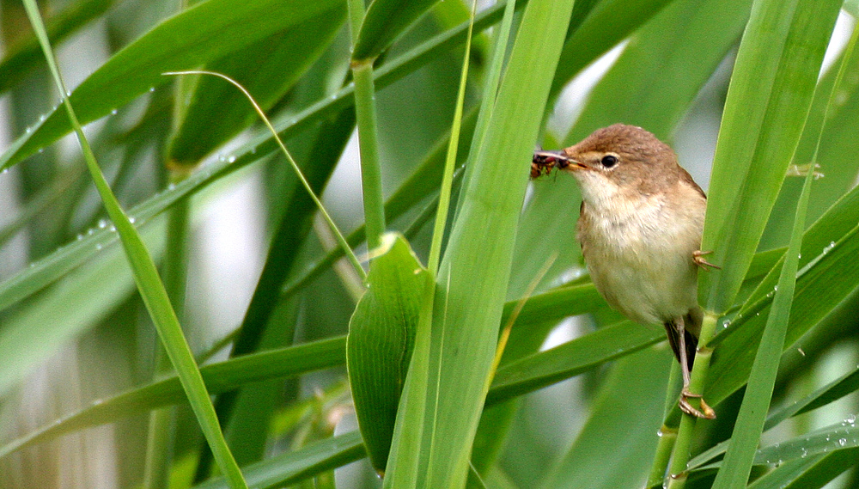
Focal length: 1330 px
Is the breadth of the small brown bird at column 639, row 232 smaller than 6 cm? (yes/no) Yes.
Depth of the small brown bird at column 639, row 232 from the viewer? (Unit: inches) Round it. 19 in.
